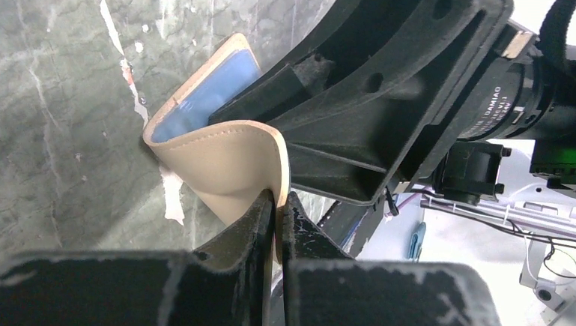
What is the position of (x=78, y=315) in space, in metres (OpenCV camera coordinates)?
(-0.020, 0.015, 0.031)

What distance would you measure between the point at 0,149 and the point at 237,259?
0.092m

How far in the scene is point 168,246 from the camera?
0.567 feet

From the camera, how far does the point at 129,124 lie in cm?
14.2

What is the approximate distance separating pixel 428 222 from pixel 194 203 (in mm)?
979

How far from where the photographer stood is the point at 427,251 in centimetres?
105.8

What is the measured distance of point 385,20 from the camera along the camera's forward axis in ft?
0.473

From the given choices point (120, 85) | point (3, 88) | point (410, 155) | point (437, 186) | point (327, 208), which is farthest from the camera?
point (437, 186)

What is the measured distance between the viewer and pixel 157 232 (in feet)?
0.541

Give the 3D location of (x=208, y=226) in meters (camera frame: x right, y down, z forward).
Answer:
(-0.047, 0.038, 0.195)

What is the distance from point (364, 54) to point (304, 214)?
0.086 m

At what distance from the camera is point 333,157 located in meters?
0.144

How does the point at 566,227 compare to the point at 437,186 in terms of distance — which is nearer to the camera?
the point at 437,186

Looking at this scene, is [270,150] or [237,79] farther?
[237,79]

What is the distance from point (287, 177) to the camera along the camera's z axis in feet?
0.415

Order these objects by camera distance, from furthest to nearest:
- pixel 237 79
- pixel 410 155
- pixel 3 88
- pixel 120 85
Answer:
pixel 237 79, pixel 410 155, pixel 120 85, pixel 3 88

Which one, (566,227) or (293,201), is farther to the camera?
(566,227)

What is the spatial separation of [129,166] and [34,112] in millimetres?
42

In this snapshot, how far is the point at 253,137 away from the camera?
13.1 centimetres

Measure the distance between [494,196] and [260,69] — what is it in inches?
14.00

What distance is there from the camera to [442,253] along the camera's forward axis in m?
1.056

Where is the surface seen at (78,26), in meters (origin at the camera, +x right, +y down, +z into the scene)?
(-0.077, -0.050, 0.119)

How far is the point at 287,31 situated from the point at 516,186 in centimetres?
34.8
